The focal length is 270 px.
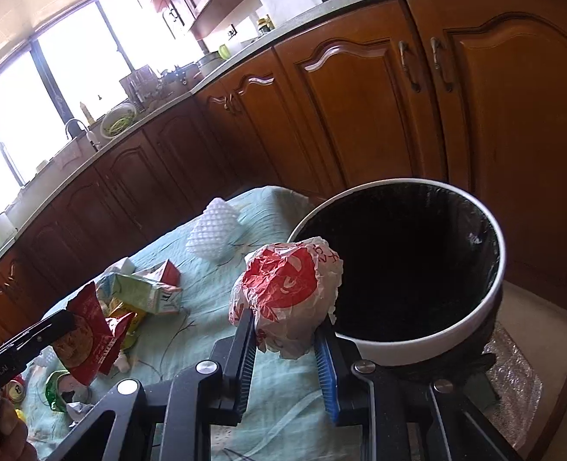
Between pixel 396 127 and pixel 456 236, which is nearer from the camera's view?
pixel 456 236

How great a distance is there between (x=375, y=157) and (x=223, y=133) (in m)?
1.016

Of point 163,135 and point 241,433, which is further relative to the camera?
point 163,135

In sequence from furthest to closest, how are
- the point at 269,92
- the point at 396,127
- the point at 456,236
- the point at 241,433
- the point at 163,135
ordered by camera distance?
the point at 163,135
the point at 269,92
the point at 396,127
the point at 456,236
the point at 241,433

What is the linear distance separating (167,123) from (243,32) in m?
0.876

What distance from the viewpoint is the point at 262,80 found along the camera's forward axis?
2.745 feet

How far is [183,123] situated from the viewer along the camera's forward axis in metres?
1.422

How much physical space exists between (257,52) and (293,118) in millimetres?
269

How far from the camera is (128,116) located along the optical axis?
152.8 cm

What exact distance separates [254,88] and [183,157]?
2.513 feet

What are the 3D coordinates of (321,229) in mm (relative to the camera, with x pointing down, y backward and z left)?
(-1, -287, -42)

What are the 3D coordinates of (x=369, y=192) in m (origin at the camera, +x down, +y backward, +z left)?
(-0.044, -0.291, -0.097)

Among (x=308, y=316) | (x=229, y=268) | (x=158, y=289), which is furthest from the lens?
(x=229, y=268)

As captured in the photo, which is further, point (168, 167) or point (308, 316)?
point (168, 167)

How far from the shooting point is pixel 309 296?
0.111 metres

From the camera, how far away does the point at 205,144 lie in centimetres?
154.1

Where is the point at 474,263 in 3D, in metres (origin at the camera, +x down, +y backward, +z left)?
(0.030, -0.218, -0.194)

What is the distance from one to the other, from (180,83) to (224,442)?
206.0 centimetres

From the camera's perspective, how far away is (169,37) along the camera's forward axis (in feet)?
5.378

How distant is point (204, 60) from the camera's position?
1.420 metres

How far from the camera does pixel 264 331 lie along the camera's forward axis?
10.8 centimetres

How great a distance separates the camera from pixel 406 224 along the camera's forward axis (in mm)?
290

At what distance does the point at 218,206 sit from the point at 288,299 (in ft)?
0.910
